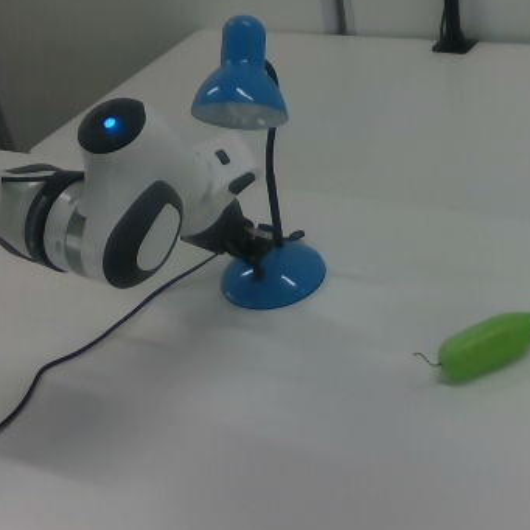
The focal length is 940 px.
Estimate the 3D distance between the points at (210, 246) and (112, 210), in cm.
19.9
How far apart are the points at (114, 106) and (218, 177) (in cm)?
14.6
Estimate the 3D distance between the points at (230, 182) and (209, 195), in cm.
2.8
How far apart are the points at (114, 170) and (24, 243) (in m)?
0.132
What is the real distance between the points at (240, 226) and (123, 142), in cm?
23.2
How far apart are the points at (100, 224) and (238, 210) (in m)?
0.220
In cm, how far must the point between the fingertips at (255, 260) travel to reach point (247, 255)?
5.2
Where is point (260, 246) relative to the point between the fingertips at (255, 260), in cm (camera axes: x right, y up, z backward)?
1.4, 1.9, 9.3
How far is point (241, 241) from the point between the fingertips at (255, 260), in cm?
9.8
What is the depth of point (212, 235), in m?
1.059
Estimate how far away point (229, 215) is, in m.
1.063
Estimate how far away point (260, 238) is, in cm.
111.6
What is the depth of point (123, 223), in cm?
89.8
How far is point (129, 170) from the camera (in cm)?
89.7
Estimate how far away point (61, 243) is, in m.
0.914
